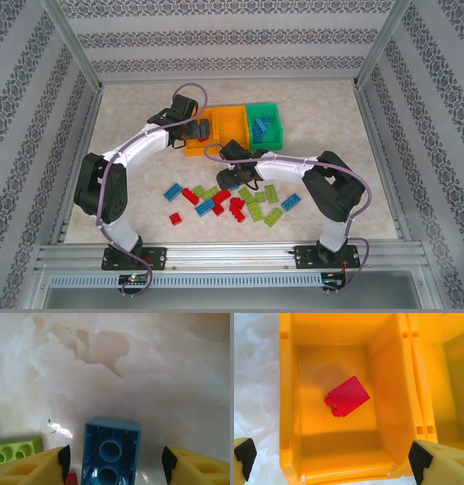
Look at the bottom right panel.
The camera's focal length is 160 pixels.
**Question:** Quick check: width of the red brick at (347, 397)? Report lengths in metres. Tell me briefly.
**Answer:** Edge to edge, the red brick at (347, 397) spans 0.043 meters.

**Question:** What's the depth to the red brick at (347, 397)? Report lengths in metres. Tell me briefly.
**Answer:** The red brick at (347, 397) has a depth from the camera of 0.180 meters.

